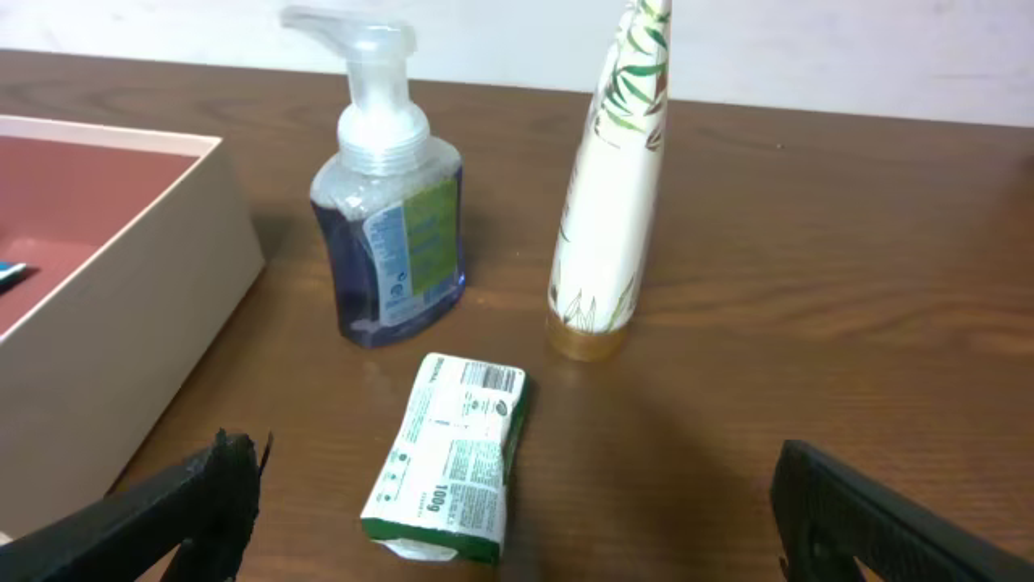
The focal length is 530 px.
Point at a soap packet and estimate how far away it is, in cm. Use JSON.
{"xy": [432, 516], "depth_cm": 19.9}
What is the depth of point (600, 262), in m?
0.25
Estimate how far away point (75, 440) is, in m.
0.21
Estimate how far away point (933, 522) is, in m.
0.06
